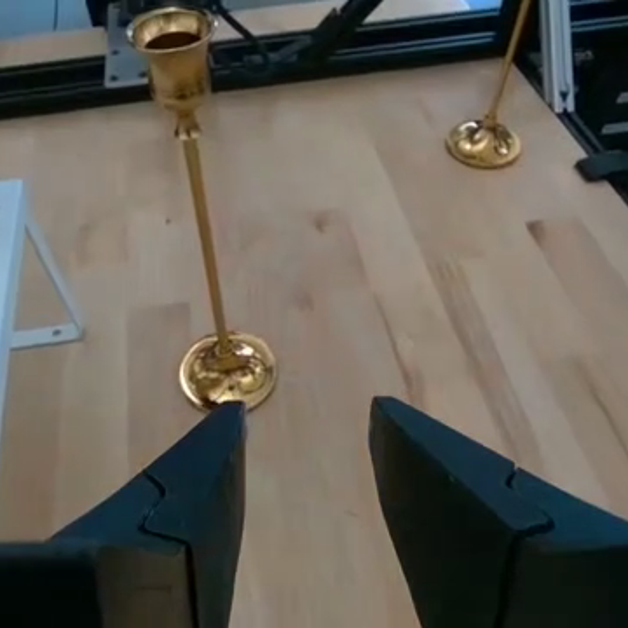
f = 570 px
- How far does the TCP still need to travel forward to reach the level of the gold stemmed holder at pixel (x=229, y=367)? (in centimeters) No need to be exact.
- about 24 centimeters
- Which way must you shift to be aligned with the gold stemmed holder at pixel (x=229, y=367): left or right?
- left
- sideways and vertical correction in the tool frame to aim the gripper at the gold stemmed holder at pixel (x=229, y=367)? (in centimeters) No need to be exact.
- left 3 centimeters, down 10 centimeters
